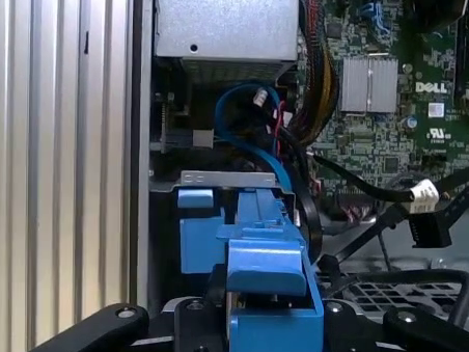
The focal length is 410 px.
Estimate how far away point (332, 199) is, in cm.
33.1
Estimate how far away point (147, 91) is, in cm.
17.3
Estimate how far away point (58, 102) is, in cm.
34.0
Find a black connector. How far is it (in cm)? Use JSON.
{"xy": [430, 233], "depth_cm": 16.0}
